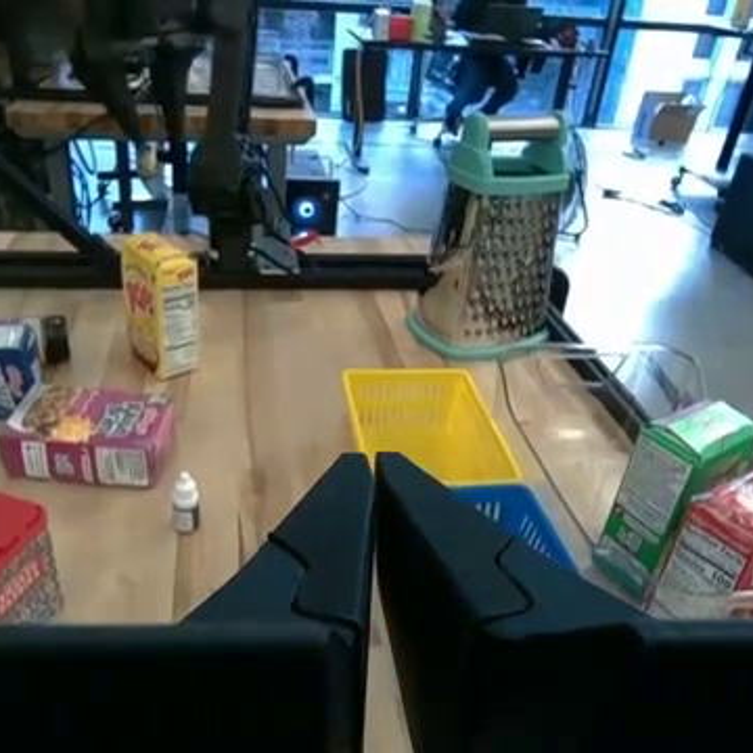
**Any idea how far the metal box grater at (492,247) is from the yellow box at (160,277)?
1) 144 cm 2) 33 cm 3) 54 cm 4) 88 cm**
2) 33 cm

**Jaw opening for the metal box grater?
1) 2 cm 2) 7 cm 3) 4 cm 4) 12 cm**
4) 12 cm

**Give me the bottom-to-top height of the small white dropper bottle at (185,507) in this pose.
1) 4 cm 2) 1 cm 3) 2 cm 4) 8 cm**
1) 4 cm

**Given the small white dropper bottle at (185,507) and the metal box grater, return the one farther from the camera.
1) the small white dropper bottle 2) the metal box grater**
2) the metal box grater

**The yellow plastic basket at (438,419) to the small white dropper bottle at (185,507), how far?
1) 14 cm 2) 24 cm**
2) 24 cm

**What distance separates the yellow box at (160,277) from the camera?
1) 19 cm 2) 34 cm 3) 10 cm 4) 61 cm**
4) 61 cm

